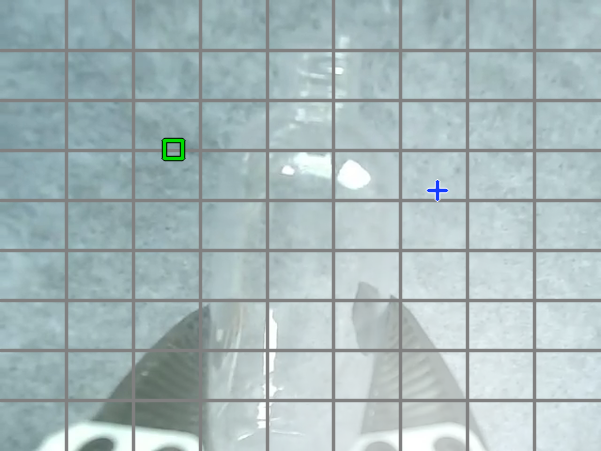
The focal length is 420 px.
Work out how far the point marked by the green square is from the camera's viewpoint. Around 0.110 m
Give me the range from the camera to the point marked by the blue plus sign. Around 0.129 m
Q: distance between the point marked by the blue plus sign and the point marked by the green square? Around 0.077 m
